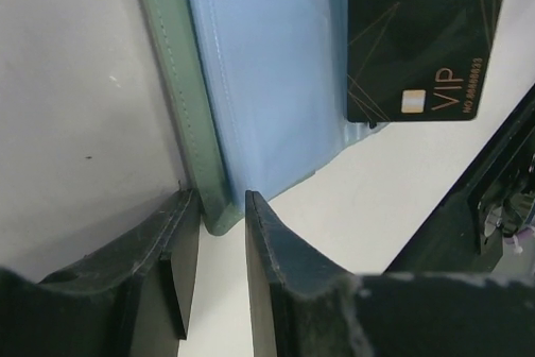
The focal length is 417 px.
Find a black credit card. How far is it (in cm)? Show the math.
Position in the image: (413, 13)
Endpoints: (347, 7), (498, 8)
Span in the image = sqrt((498 - 347)**2 + (8 - 7)**2) = 151 px
Physical span ~ 5.5 cm
Distance = focal length * physical span / span in the image = 417 * 5.5 / 151 = 15.2 cm
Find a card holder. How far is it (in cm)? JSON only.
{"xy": [260, 51], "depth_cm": 14.3}
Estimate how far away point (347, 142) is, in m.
0.19
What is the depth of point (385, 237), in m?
0.25
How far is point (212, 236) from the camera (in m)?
0.16
